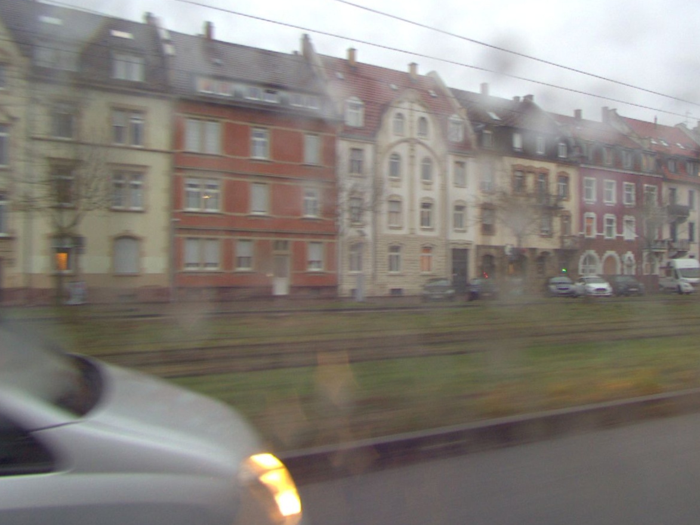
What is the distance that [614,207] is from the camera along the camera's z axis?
179ft

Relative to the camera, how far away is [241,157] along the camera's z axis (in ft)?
125

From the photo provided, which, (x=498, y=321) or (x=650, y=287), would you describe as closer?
(x=498, y=321)

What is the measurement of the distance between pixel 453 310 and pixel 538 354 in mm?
9351

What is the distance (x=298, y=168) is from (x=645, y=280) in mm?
27131

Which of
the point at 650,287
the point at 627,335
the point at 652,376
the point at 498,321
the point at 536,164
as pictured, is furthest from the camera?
the point at 536,164

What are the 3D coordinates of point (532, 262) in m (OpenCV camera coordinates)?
(15.58, 0.02, 49.01)

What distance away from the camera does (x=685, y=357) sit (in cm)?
819

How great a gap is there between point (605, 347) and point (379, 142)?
34.4m

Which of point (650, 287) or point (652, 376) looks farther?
point (650, 287)

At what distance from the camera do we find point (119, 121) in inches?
1378

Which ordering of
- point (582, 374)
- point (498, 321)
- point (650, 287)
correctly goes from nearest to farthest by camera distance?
point (582, 374) < point (498, 321) < point (650, 287)

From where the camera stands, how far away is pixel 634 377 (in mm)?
6409

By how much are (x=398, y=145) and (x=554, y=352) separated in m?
35.5

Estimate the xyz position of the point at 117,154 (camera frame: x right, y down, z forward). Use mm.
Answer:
(-13316, -5992, 34751)

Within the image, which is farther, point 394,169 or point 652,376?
point 394,169

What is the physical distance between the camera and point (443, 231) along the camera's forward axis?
4495 cm

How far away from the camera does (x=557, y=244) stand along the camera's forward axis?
165ft

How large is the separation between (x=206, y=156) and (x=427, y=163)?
16754 mm

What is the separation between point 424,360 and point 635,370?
2.85 metres

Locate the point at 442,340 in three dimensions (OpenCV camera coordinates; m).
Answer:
(1.90, 1.53, 11.86)

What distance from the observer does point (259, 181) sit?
38.8 meters

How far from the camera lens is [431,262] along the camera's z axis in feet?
146
